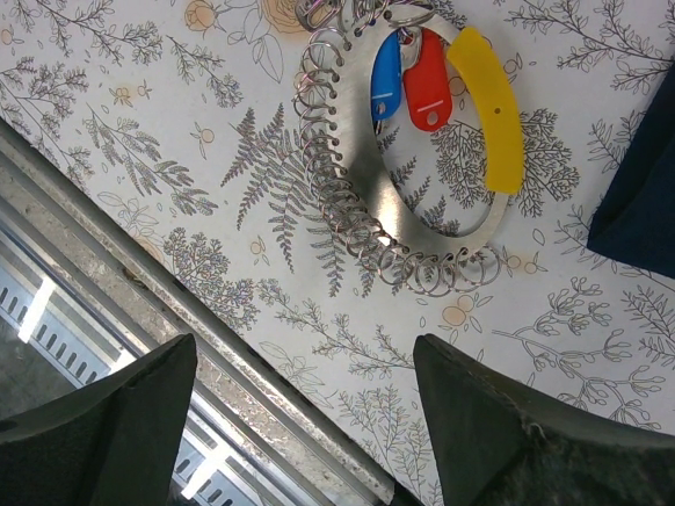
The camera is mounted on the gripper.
Which vertical edge of the frame is the closest one to the dark navy cloth at (632,226), left or right? Answer: right
Suppose the picture is rotated 270 degrees clockwise. Is the dark navy cloth at (632,226) then in the bottom or top half? Answer: top
